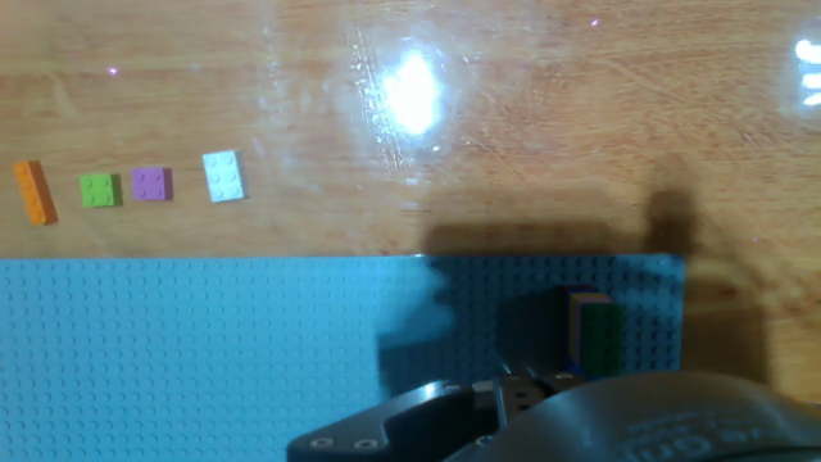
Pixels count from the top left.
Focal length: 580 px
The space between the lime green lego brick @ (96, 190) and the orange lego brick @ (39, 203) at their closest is 2 cm.
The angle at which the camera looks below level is 83°.
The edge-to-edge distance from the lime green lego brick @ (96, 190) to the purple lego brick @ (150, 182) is 1 cm.
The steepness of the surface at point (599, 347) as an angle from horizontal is 30°.
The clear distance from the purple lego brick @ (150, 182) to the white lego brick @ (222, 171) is 2 cm.
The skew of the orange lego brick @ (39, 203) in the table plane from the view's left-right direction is 75°.
